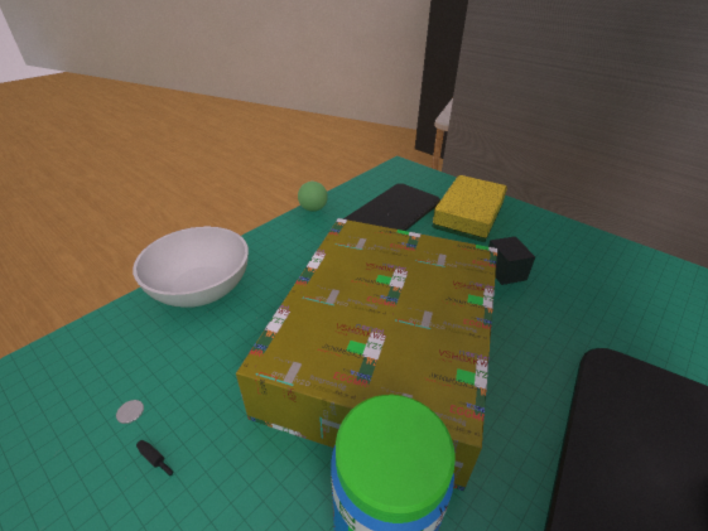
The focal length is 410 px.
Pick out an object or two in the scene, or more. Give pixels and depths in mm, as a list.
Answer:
- plug (153,455): 284 mm
- block (511,260): 416 mm
- sponge (470,208): 500 mm
- coin (130,411): 316 mm

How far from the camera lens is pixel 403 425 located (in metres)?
0.204

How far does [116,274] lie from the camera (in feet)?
5.098

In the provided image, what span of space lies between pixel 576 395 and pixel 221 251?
1.197ft

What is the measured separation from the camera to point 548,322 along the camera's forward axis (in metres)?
0.396

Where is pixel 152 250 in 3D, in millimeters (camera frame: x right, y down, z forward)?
(-208, -16, 417)

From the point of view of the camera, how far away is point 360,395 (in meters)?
0.264

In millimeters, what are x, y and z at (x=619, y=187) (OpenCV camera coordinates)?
(429, -127, 652)

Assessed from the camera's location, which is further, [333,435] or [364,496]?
[333,435]

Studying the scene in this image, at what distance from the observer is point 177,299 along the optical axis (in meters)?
0.366

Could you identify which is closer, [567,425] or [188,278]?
[567,425]

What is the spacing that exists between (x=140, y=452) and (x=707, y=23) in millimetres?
761

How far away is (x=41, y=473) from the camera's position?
0.283 m

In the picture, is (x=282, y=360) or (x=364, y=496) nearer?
(x=364, y=496)

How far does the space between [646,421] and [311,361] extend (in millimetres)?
254

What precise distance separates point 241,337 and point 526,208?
41.4 cm

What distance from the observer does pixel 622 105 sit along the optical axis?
59.5 centimetres

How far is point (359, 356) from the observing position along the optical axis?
0.288 meters
